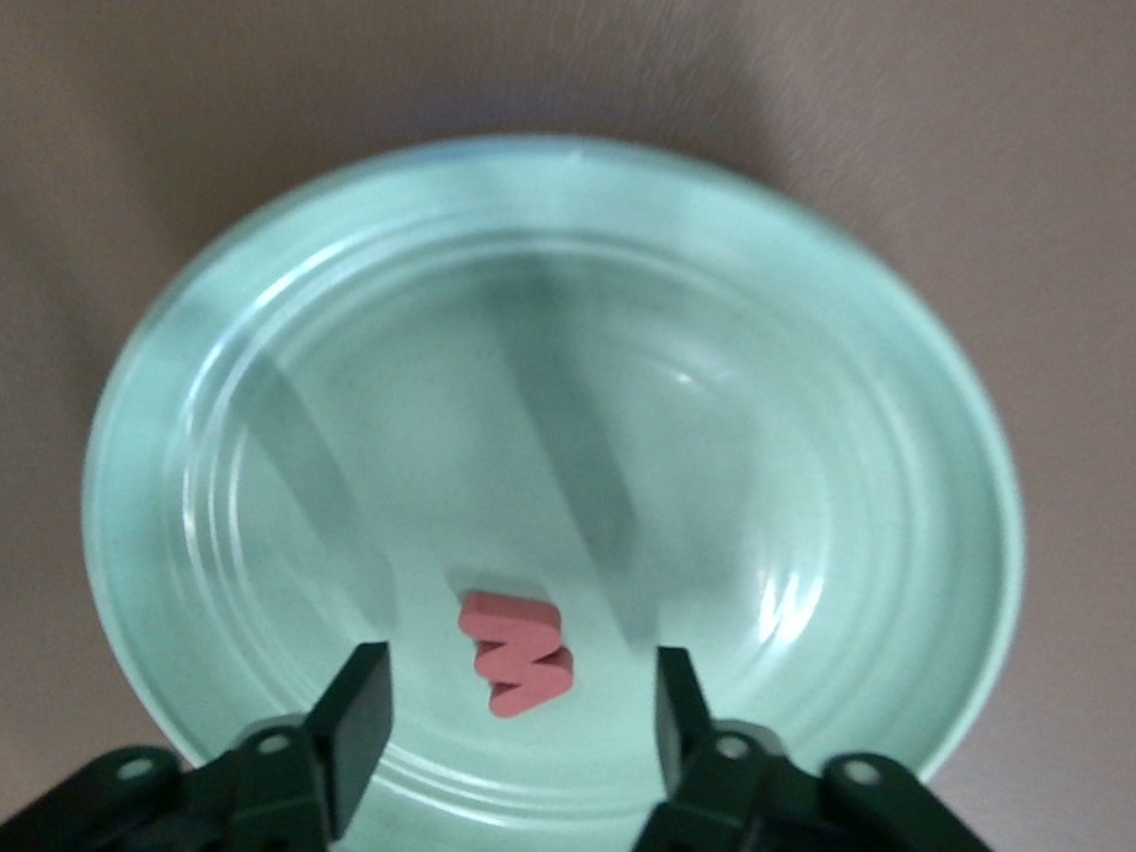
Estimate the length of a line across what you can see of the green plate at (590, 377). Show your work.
Real size ≈ 18.4 cm
Edges: (86, 495), (1016, 495)
Size in the image = 1016 − 86 = 930 px
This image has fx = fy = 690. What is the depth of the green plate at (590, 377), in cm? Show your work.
Depth = focal length × real size ÷ size in the image = 690 × 18.4 ÷ 930 = 13.7 cm
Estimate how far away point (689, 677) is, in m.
0.138
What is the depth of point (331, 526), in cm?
16.5
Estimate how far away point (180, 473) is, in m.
0.150
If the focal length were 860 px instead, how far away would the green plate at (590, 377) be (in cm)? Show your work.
Depth = focal length × real size ÷ size in the image = 860 × 18.4 ÷ 930 = 17.0 cm
